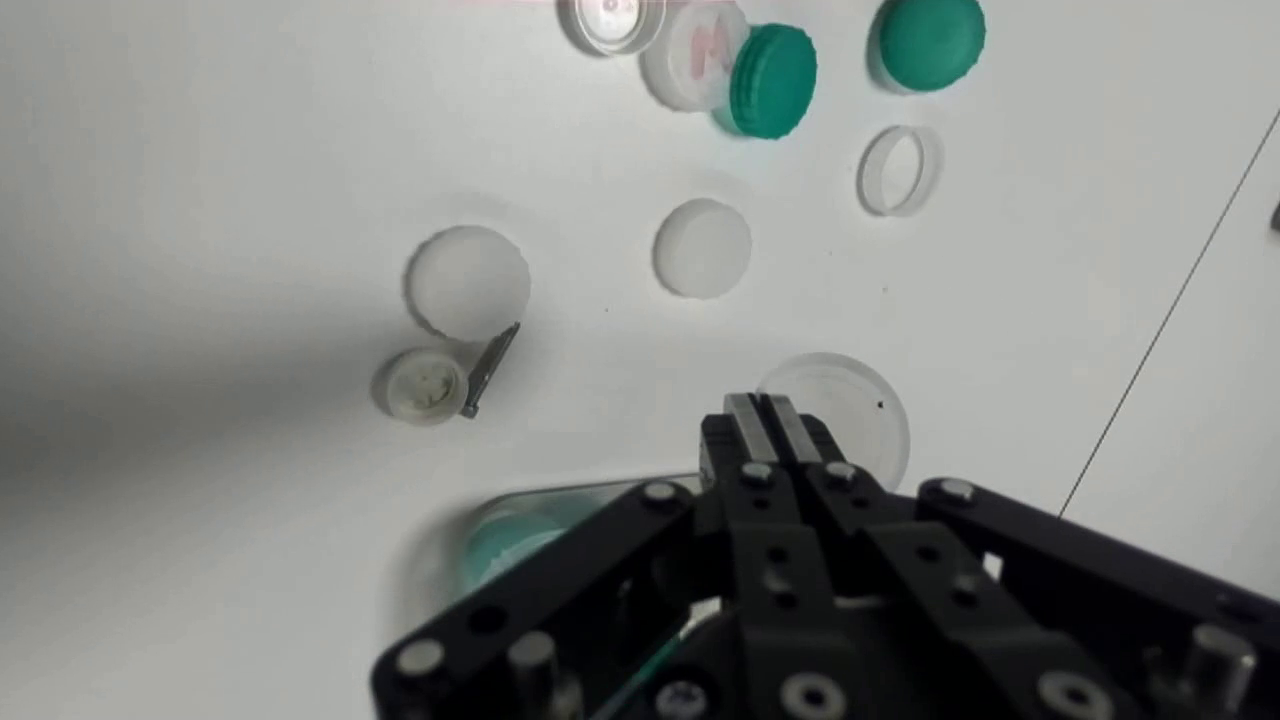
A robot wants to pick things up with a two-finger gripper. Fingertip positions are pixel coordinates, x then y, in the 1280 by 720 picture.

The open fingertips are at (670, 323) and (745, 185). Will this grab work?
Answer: Yes

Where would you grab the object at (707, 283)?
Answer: [[634, 284], [761, 225]]

